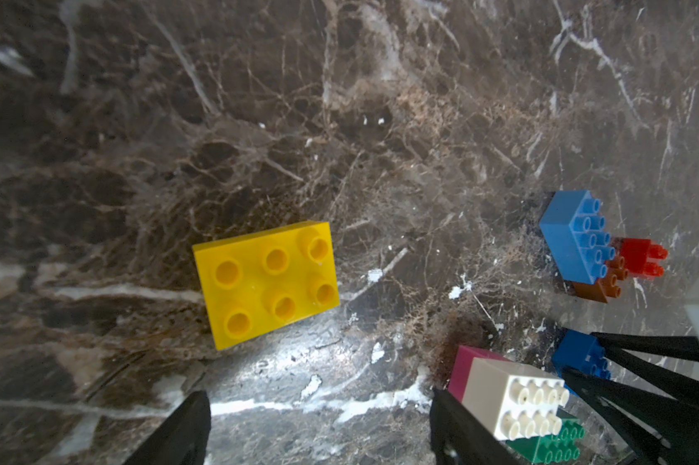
Please report the distance between the lens and the yellow brick at (x=268, y=274).
A. 9.5 cm
B. 18.0 cm
A

How long is the blue brick at (x=573, y=223) at its longest point?
A. 3.9 cm
B. 1.2 cm
C. 7.0 cm
D. 2.2 cm
C

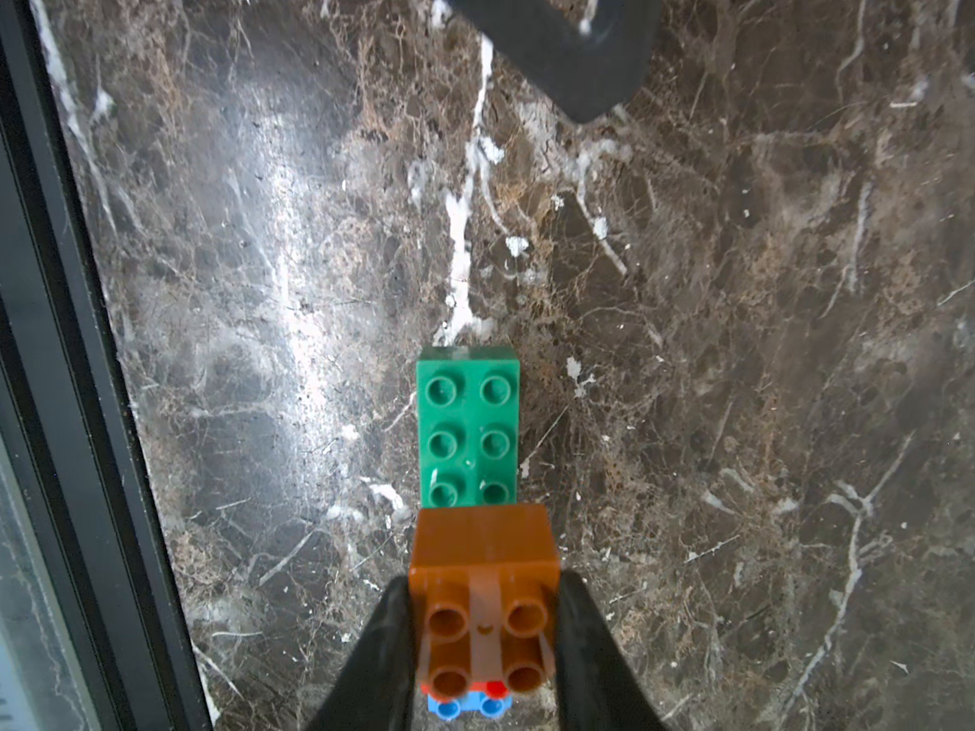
Please report the distance between the lens and the square orange studded plastic brick at (x=483, y=569).
A. 4.5 cm
B. 8.6 cm
B

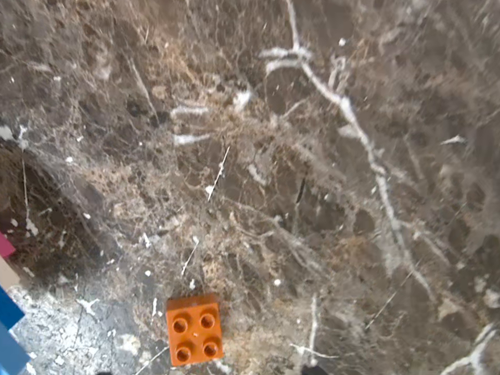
Please report the distance between the lens and the square orange studded plastic brick.
A. 20.9 cm
B. 35.3 cm
A

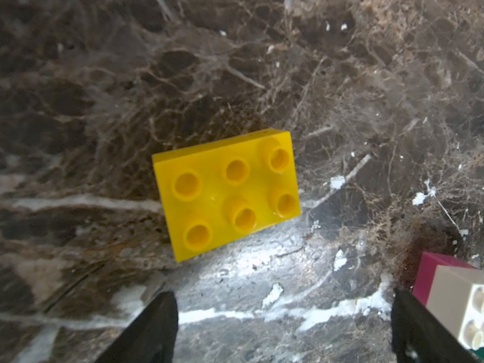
Please report the distance between the lens and the pink brick at (x=430, y=259).
A. 16.6 cm
B. 32.2 cm
A

